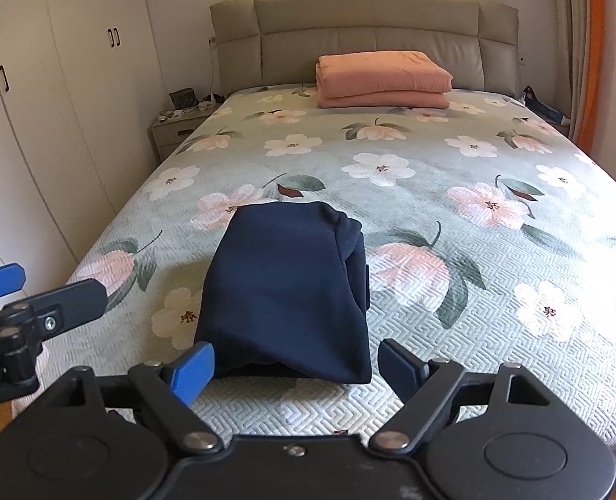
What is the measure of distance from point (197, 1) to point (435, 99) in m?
1.729

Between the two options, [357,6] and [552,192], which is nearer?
[552,192]

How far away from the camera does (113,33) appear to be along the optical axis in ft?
4.626

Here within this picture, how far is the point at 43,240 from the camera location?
113.8 centimetres

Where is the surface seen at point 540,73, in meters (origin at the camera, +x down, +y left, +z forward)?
(-1.273, -1.650, 1.614)

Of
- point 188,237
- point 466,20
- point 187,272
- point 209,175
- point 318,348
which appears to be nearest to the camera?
point 318,348

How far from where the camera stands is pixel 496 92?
1.646m

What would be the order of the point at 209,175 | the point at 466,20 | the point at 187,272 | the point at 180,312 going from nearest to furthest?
the point at 180,312
the point at 187,272
the point at 209,175
the point at 466,20

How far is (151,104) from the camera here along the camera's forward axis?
1965 millimetres

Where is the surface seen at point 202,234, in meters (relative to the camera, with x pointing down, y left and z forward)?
(-0.036, 0.236, 0.708)

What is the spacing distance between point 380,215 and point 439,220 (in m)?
0.135

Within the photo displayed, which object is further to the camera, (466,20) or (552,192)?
(466,20)

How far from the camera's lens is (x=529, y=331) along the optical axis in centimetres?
43.7

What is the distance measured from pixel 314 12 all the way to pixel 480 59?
41.24 inches

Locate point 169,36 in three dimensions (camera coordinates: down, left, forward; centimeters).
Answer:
(-158.1, 99.6, 184.9)

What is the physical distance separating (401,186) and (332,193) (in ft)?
0.588

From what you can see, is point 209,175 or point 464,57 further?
point 464,57

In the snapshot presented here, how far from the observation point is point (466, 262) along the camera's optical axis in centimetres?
57.2

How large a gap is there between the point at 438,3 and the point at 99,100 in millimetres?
2058

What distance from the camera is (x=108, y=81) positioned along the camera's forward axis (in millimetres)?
1485

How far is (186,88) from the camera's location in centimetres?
207.1

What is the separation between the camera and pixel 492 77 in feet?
5.267

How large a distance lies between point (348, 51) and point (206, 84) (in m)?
1.049
